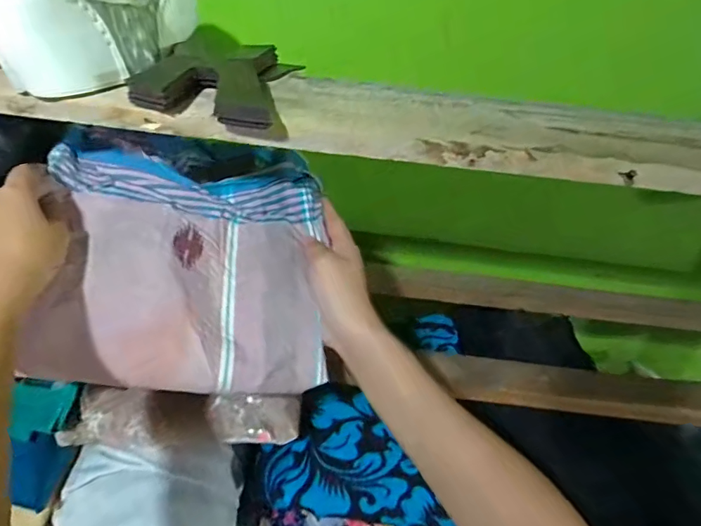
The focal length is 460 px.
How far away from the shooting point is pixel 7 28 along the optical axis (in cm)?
27.2

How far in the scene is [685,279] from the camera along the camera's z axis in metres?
0.797

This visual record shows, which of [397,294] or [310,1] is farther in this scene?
[310,1]

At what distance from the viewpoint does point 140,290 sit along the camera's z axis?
0.337m

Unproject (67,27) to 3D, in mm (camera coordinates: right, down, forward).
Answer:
(-185, -154, 291)

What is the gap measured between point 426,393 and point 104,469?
0.349 meters

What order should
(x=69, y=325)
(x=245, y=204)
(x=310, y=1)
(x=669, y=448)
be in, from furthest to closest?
1. (x=310, y=1)
2. (x=669, y=448)
3. (x=245, y=204)
4. (x=69, y=325)

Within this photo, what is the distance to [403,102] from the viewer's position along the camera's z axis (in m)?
0.388

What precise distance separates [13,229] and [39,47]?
11.9cm

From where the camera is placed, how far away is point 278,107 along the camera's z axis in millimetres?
343

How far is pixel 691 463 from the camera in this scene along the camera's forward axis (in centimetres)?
50.6

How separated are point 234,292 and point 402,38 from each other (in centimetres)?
42.9

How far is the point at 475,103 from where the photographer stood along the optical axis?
413mm

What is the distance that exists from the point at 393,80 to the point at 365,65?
0.054 m

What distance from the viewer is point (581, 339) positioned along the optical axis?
0.883 m

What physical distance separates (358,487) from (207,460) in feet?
0.516

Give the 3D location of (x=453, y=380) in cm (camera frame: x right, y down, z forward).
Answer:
(9.6, 11.0, 44.4)

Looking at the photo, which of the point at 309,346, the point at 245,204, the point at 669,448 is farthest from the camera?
the point at 669,448

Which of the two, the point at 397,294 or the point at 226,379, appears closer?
the point at 226,379

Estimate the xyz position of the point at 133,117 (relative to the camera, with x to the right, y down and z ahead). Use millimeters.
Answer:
(-149, -100, 309)

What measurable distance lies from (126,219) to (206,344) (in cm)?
12.0

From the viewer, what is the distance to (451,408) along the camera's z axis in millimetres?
342

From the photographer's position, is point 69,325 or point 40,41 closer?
point 40,41
